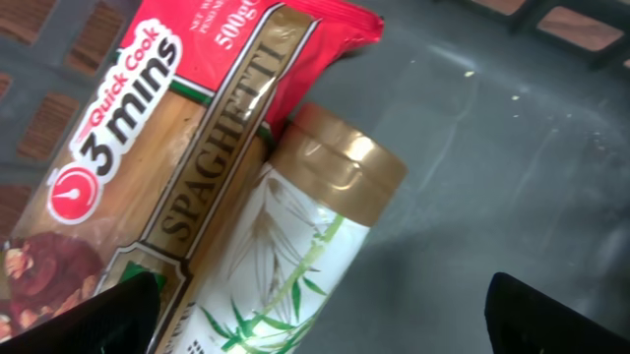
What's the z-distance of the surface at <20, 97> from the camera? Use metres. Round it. 0.10 m.
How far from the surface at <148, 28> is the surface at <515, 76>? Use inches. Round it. 6 in.
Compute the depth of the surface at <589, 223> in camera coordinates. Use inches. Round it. 5 in.
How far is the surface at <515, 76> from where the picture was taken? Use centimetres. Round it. 14 cm.
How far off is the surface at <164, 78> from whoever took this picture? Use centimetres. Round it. 11 cm.
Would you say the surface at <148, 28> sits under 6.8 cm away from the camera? No.
